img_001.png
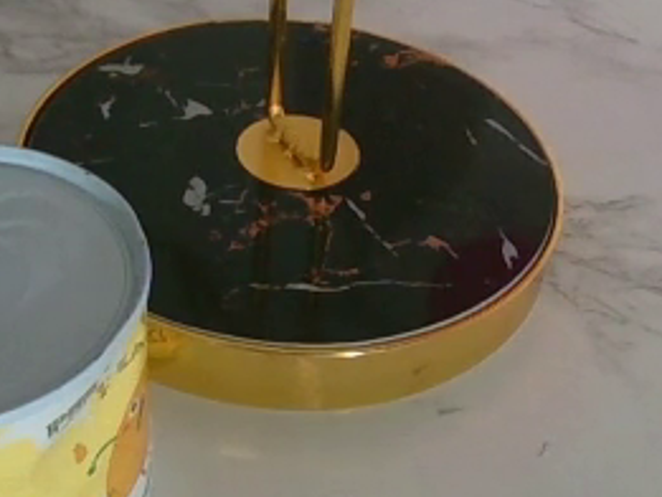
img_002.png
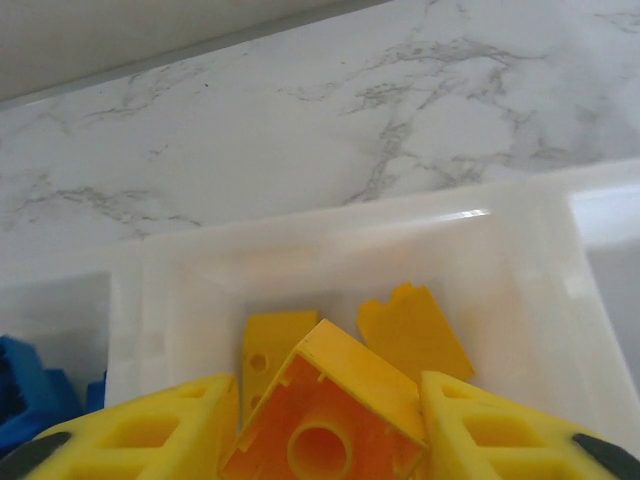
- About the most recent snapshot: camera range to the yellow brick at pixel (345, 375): 8.5 cm.
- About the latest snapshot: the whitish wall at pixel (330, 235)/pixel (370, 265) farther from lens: Pixel (370, 265).
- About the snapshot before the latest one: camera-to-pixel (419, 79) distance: 31.9 cm.
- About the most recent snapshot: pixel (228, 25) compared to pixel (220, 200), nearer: Pixel (220, 200).
